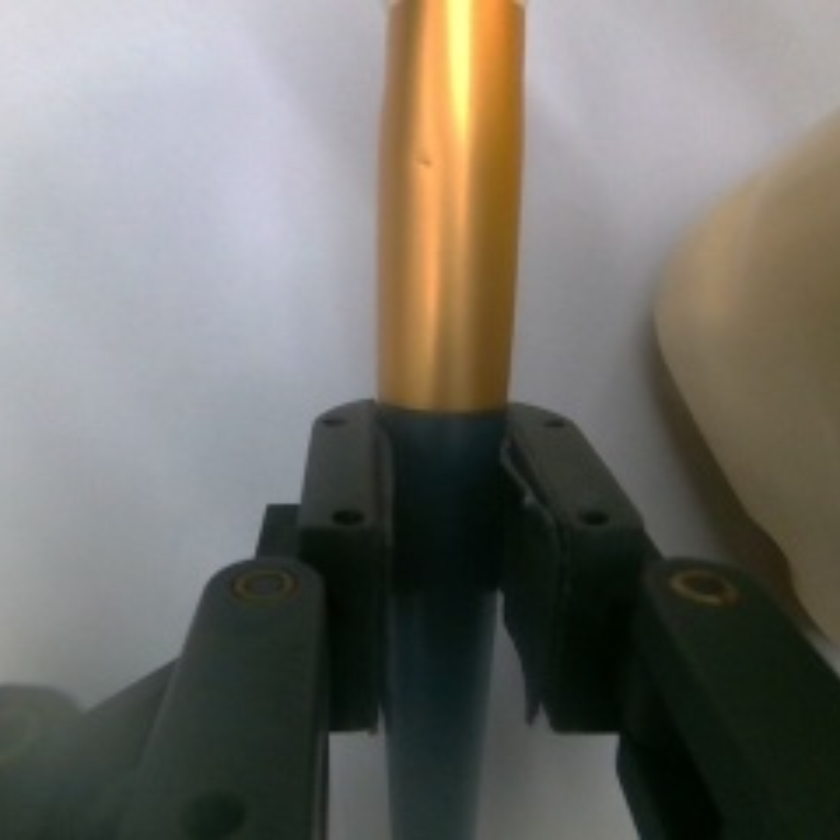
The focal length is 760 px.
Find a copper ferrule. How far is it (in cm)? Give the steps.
Location: (456, 40)
Edge pixels: (379, 204), (519, 207)
Apparent size = √((519 − 379)² + (207 − 204)²) = 140 px
Physical size ≈ 1.4 cm
Distance = focal length × physical size ÷ apparent size = 760 × 1.4 ÷ 140 = 7.6 cm
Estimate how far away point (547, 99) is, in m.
0.13
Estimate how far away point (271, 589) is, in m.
0.07
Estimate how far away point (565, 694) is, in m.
0.08
